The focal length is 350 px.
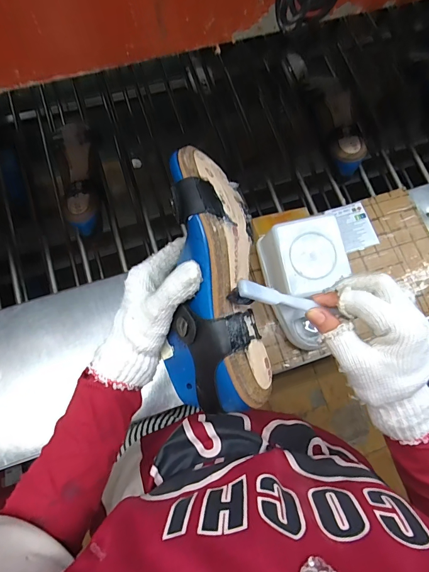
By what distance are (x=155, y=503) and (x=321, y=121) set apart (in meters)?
0.717

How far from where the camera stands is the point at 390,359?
275 millimetres

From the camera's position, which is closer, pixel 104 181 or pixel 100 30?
pixel 100 30

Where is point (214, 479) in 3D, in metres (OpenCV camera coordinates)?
(0.000, 0.148, 0.268)

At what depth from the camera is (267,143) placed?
42.94 inches

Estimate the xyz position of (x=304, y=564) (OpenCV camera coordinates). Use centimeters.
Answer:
(4.7, 14.4, 18.2)

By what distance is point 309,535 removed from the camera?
0.207 metres

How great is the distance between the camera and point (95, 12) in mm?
427

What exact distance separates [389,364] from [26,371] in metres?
0.522

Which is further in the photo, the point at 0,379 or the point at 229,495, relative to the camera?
the point at 0,379

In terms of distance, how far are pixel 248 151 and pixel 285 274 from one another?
71.8cm

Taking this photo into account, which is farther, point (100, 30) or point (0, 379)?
point (0, 379)

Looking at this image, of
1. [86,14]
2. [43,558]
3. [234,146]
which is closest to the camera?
[43,558]

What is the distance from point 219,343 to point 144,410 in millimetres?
324

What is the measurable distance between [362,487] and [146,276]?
24.0 centimetres

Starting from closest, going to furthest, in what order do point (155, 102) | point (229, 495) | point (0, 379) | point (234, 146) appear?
point (229, 495) → point (0, 379) → point (155, 102) → point (234, 146)

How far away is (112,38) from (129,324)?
38.3 centimetres

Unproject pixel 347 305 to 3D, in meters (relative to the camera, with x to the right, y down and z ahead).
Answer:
(0.108, 0.016, 0.286)

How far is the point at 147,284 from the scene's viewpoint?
1.059ft

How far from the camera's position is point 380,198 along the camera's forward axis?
2.155 feet

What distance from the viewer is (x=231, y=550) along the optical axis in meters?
0.193

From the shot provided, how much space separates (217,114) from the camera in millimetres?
1027

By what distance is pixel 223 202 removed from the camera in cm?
29.3
